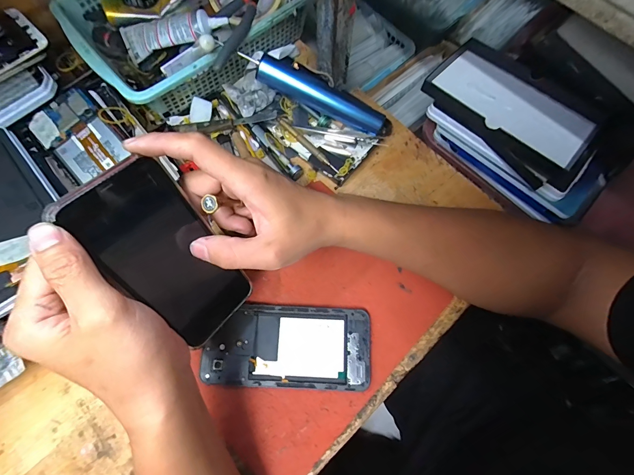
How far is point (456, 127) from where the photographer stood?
371 millimetres

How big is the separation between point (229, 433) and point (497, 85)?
0.46 meters

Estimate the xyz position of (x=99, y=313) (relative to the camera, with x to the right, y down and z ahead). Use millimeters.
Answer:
(-116, 41, 169)

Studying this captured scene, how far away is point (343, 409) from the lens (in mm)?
304

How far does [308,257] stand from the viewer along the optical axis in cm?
34.5

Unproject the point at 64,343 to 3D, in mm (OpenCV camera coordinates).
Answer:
(-139, 58, 175)

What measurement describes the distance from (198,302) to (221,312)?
24 mm

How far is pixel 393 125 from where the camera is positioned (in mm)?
401

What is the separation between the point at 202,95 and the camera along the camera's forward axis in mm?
388

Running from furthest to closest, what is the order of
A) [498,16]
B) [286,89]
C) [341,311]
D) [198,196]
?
[498,16] → [286,89] → [341,311] → [198,196]

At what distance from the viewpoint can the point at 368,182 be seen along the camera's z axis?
37.9 cm

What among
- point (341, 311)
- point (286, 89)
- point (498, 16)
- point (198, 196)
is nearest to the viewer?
point (198, 196)

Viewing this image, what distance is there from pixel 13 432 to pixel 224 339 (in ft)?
0.71

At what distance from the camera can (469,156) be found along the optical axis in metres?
0.38

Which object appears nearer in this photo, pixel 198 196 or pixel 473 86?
pixel 198 196

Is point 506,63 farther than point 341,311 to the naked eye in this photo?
Yes

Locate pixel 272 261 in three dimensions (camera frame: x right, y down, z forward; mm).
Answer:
(-33, 17, 231)

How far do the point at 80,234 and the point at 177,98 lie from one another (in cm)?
23.6

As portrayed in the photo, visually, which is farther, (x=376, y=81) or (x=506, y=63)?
(x=376, y=81)

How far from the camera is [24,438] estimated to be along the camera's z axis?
0.994 feet

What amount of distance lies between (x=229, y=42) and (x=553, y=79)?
0.35m

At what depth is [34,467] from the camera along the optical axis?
0.962 feet

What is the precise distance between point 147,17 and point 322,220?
355mm
